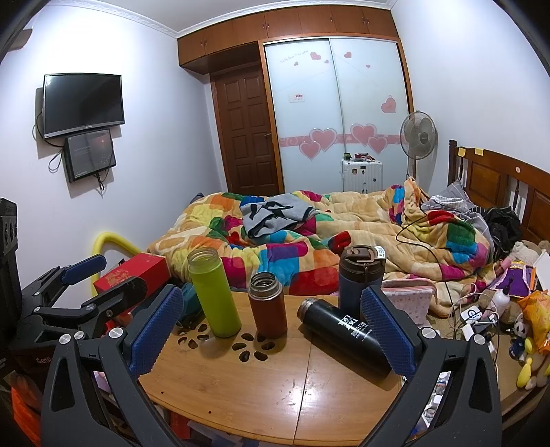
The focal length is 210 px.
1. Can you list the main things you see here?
I can see a table with several cups and bottles, a bed with a colourful blanket, a wall-mounted screen, a fan, a wooden door and a wardrobe with hearts on it.
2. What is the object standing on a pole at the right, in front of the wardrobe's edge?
A fan
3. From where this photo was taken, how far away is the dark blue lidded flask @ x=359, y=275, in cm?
31.1
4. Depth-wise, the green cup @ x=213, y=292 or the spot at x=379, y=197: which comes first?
green cup @ x=213, y=292
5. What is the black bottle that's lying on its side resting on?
The black bottle is lying on the wooden table.
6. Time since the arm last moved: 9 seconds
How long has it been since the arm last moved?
9 seconds
